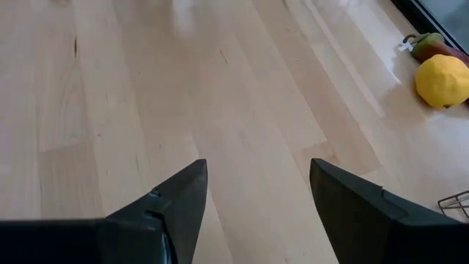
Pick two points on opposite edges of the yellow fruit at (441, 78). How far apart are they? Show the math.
Actual span ~ 6.4 cm
Endpoints: (441, 55), (441, 106)
Apparent span = 106 - 55 = 51 px
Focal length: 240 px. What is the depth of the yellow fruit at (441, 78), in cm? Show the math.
Distance = focal length * actual span / apparent span = 240 * 6.4 / 51 = 30.1 cm
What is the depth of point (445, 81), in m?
0.275
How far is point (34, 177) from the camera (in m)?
0.209
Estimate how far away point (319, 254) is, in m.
0.212
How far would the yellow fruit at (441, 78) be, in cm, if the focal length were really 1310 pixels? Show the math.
Distance = focal length * actual span / apparent span = 1310 * 6.4 / 51 = 164.4 cm
